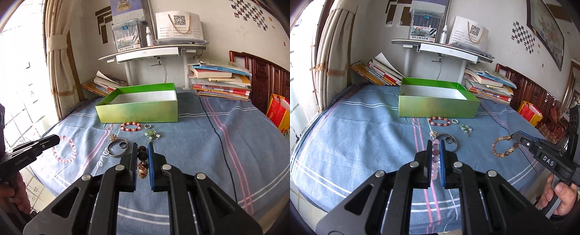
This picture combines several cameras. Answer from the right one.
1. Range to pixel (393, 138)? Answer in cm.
25.1 centimetres
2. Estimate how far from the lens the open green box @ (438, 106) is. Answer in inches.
13.5 inches
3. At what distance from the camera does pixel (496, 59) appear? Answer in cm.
71.0 centimetres
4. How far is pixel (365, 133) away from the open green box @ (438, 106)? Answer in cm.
22.5 centimetres
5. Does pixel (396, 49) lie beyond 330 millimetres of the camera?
yes
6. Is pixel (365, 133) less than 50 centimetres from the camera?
yes
